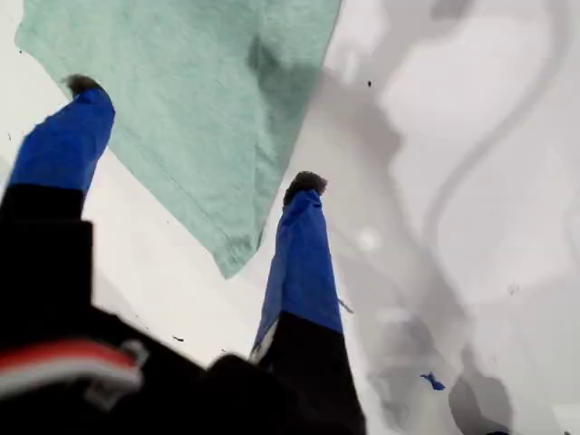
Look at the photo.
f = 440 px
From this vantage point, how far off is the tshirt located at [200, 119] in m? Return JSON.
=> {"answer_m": 0.28}
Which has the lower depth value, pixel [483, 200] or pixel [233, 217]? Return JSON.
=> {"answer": "pixel [483, 200]"}
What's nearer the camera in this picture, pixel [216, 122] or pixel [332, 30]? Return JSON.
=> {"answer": "pixel [332, 30]"}
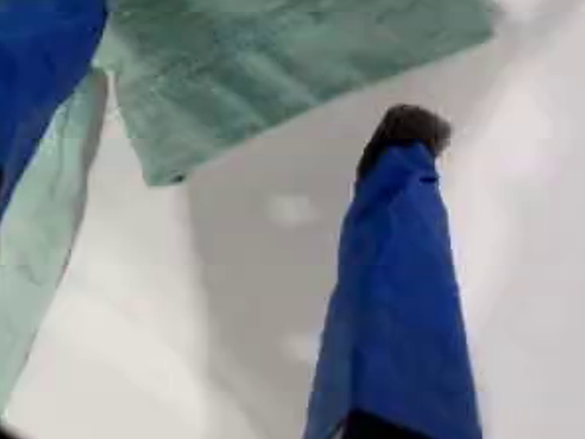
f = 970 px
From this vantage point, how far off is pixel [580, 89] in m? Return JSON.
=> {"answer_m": 0.18}
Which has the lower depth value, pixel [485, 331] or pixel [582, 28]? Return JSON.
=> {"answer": "pixel [582, 28]"}
